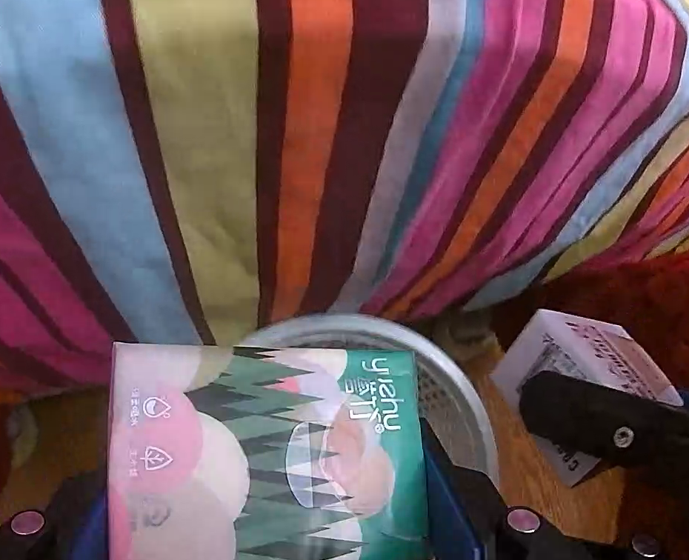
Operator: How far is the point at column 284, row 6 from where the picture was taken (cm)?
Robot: The point at column 284, row 6 sits about 9.9 cm away.
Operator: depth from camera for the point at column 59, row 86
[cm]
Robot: The camera is 9.0 cm from the point at column 59, row 86.
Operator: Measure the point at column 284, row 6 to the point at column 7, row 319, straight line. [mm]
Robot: Roughly 167 mm in a straight line.
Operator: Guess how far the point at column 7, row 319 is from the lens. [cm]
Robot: Around 15.8 cm.
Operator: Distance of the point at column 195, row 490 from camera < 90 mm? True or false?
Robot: True.
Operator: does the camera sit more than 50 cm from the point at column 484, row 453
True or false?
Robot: False.
